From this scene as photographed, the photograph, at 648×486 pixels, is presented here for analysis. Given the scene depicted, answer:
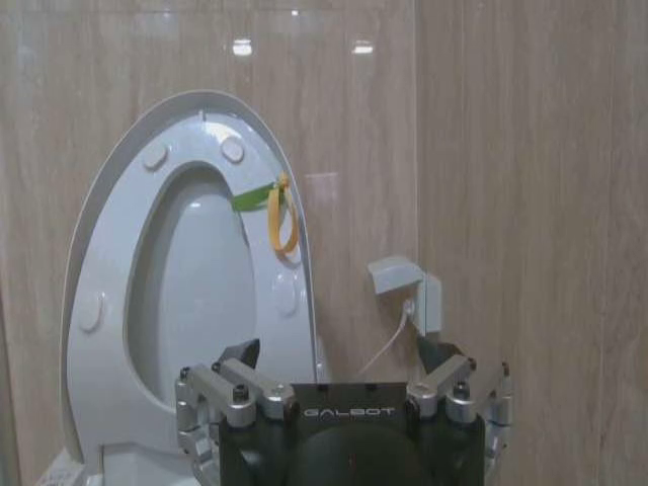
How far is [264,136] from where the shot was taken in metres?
0.57

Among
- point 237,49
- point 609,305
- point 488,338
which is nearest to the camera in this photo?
point 609,305

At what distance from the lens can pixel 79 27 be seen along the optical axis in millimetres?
777

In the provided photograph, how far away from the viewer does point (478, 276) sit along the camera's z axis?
0.56m

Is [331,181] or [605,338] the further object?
[331,181]

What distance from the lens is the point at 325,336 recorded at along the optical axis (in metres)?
0.87

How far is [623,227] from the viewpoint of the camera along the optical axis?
11.89 inches

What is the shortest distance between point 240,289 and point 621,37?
1.772 feet

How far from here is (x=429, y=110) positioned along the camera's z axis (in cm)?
76.5

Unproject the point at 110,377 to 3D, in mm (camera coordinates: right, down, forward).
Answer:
(-325, 142, 481)

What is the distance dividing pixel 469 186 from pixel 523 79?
17.6 cm

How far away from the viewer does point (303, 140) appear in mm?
843

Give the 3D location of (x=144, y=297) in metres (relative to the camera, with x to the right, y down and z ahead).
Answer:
(-0.308, 0.058, 0.539)

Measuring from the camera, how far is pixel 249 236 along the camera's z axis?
524mm

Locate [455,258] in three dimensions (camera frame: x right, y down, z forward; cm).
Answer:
(25.3, 1.2, 64.8)

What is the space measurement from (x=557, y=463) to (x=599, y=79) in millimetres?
324

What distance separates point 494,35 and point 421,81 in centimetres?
31.9

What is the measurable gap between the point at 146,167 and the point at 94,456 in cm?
34.7

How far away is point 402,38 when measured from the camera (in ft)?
2.75

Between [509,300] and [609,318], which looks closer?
[609,318]

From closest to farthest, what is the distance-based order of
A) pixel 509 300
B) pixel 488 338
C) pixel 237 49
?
pixel 509 300
pixel 488 338
pixel 237 49

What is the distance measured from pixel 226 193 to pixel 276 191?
11.8cm

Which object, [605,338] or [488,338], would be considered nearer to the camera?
[605,338]
